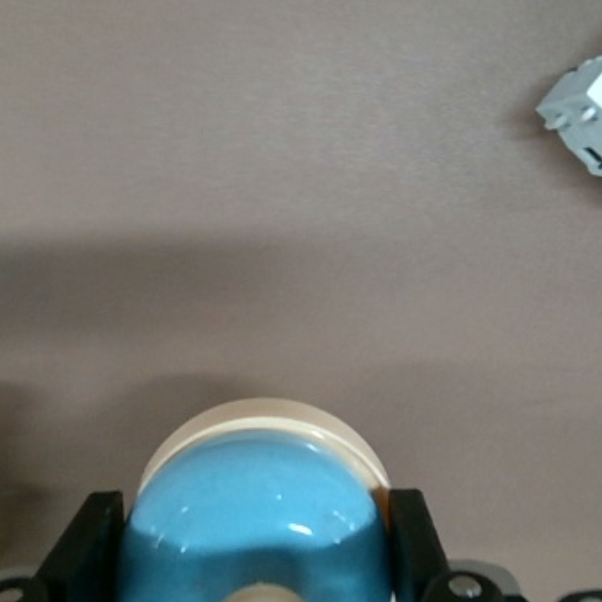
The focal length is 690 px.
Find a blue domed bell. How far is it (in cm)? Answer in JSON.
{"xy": [255, 554], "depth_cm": 12.4}
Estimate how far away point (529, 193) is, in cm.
21.9
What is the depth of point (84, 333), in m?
0.214
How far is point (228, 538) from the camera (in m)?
0.125
